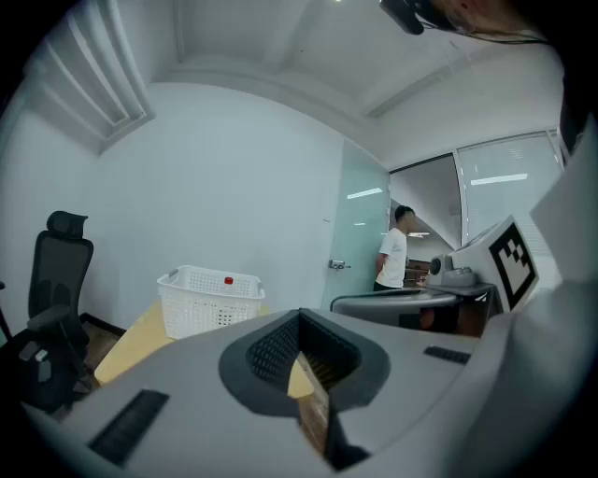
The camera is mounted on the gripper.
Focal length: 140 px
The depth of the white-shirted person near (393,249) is 127.6cm.
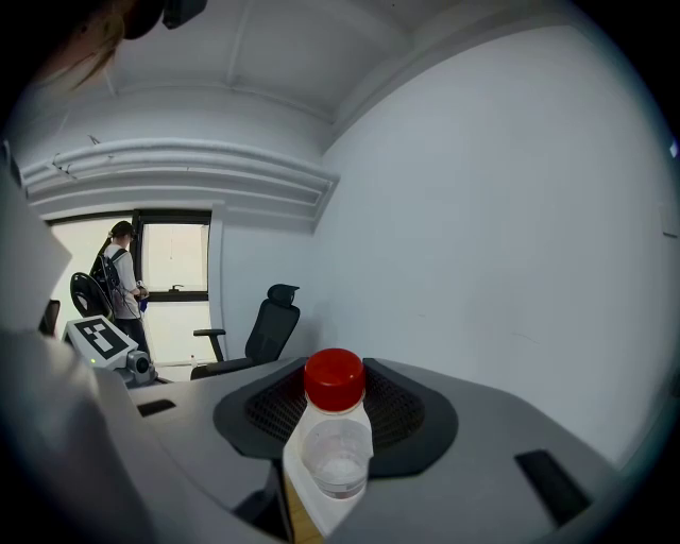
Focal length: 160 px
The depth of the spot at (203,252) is 136.5cm.
